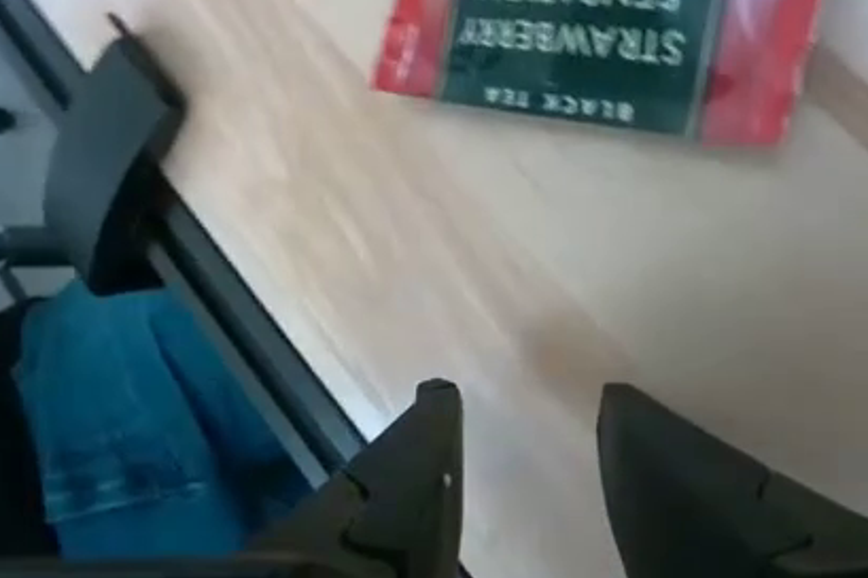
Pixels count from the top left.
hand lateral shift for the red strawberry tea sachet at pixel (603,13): Right by 0.7 cm.
